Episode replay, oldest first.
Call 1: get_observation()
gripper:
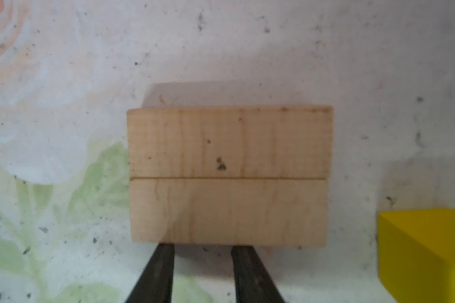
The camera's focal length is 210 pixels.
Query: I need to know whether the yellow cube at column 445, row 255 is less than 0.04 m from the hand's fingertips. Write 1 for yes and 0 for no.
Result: 0
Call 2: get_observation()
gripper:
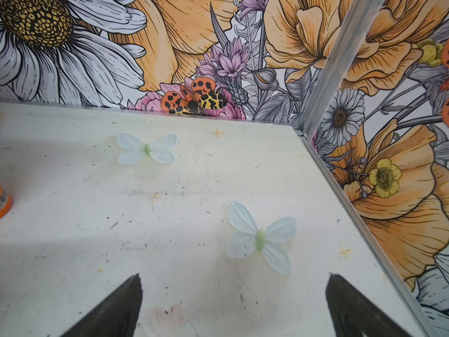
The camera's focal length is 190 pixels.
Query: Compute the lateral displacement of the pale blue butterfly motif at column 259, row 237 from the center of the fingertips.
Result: Close to 0.036 m to the right.
